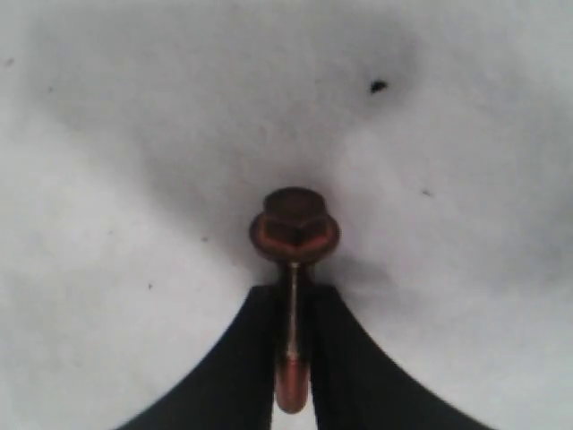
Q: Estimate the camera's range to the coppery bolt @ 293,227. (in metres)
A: 0.103
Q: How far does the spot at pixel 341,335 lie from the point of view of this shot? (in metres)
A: 0.088
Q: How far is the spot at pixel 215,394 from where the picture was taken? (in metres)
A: 0.069
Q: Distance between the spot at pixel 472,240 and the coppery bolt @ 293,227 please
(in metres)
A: 0.042
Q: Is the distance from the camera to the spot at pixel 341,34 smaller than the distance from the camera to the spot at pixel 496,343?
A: Yes
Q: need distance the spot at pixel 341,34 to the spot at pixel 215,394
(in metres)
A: 0.072
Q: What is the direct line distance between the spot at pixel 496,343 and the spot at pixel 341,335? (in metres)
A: 0.050
